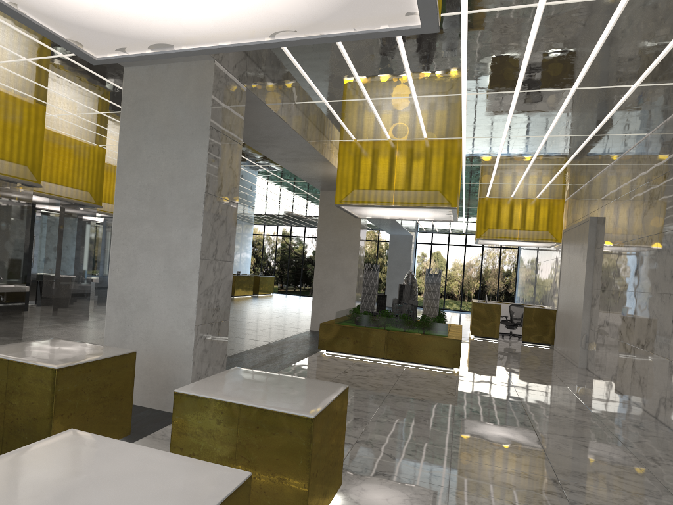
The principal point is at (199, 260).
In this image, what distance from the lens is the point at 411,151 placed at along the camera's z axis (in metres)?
14.6

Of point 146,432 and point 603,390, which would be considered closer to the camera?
point 146,432

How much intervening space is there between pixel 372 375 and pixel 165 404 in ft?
20.8

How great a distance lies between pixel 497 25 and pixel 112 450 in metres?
7.75

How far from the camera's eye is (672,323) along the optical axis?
33.7 feet

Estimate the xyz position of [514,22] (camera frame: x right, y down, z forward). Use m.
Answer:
(4.28, -3.24, 7.62)

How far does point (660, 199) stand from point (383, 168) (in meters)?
5.83

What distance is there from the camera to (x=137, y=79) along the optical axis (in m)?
8.97

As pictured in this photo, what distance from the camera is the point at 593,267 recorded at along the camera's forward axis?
16.8 meters

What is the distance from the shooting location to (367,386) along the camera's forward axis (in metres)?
11.6

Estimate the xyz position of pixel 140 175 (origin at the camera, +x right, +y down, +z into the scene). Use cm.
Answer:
(-93, -136, 890)

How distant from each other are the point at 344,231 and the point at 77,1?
18.2m

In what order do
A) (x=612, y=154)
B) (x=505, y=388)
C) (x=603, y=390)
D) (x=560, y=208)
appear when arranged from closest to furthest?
(x=505, y=388)
(x=603, y=390)
(x=612, y=154)
(x=560, y=208)

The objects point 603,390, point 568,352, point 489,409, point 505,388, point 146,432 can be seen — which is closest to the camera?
point 146,432

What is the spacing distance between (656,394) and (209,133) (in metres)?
9.98

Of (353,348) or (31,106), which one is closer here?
(31,106)

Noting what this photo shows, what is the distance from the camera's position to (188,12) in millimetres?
4126

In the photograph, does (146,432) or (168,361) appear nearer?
(146,432)

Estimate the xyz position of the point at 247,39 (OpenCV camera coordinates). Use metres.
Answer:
(0.39, -1.79, 4.53)

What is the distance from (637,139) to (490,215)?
1084cm

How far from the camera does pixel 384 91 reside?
35.7 ft

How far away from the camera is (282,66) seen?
32.8ft

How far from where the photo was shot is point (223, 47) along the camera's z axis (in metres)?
4.69
